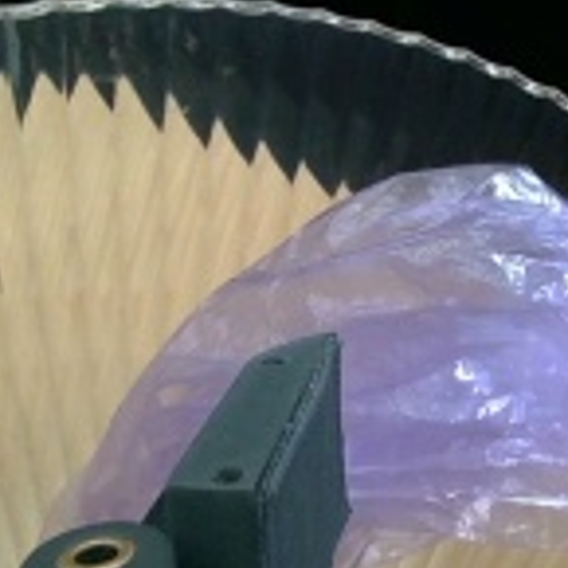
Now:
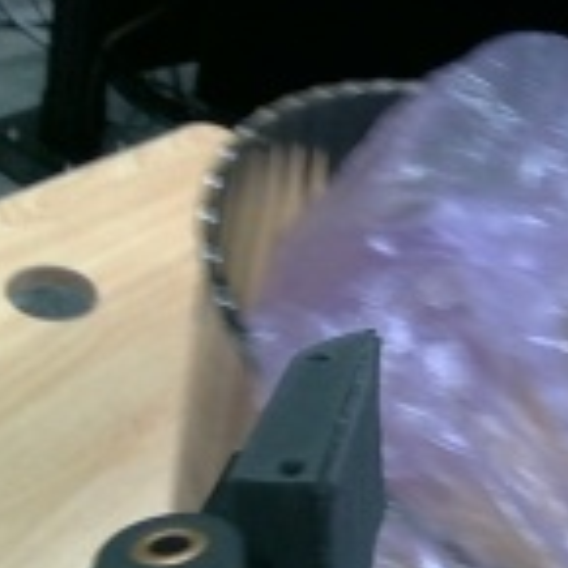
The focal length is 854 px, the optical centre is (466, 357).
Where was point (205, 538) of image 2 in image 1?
on the gripper
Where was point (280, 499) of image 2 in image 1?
on the gripper
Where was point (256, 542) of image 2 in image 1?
on the gripper
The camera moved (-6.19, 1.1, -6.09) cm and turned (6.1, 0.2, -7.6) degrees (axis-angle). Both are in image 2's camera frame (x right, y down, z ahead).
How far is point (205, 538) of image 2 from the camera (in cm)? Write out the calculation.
In image 1: it moves with the camera, so can't triangulate
Depth ≈ 7.0 cm
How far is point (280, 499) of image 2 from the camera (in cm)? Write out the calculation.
In image 1: it moves with the camera, so can't triangulate
Depth ≈ 7.3 cm
